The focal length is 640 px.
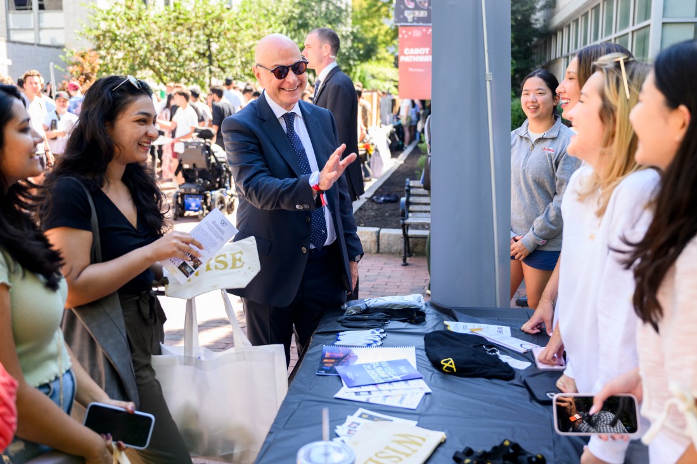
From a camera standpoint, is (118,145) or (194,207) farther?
(194,207)

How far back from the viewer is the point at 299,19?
32094mm

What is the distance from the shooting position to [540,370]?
2.62 meters

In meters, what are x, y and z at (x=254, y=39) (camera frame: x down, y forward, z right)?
(-7.19, 24.02, -3.51)

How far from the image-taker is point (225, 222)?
2748 millimetres

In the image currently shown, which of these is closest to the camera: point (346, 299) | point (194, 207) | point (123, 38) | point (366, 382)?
point (366, 382)

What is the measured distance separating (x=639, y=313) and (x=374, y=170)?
43.3ft

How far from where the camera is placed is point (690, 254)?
1430 millimetres

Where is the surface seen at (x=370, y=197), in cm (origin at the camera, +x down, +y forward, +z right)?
(-61, 1148, 40)

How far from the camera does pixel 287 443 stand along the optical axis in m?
2.10

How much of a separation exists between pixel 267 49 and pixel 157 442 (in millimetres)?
1989

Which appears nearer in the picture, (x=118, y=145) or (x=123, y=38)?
(x=118, y=145)

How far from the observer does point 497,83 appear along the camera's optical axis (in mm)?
3844

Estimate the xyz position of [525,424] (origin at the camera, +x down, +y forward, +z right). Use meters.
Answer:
(0.66, 2.21, 0.61)

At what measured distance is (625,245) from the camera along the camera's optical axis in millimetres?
1666

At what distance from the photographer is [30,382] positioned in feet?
5.96

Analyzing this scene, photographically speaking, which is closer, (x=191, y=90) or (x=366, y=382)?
(x=366, y=382)

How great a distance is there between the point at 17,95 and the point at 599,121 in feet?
5.78

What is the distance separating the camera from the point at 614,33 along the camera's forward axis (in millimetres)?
12367

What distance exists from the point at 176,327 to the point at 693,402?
5037mm

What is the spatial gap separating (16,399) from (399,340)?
175 centimetres

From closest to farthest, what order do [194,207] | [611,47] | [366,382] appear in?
[366,382], [611,47], [194,207]

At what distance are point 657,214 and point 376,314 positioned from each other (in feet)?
6.59
